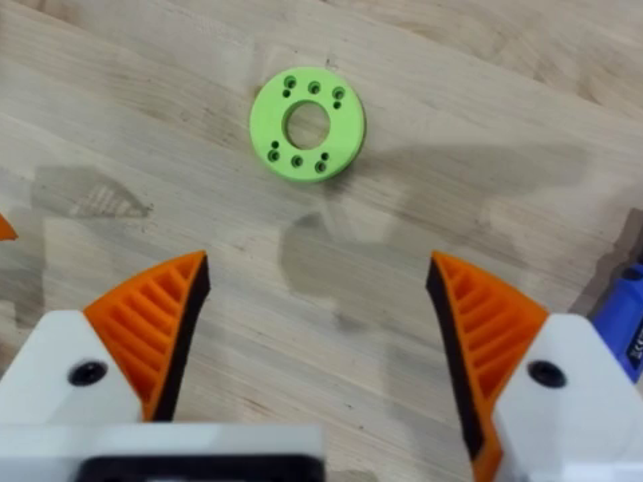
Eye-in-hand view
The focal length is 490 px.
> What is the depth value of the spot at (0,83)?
About 40.7 centimetres.
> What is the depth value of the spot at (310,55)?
About 38.3 centimetres.
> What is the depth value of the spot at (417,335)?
About 41.0 centimetres.
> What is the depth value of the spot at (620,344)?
About 35.7 centimetres.
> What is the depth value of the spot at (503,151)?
About 38.2 centimetres.
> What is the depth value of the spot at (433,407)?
About 41.9 centimetres.
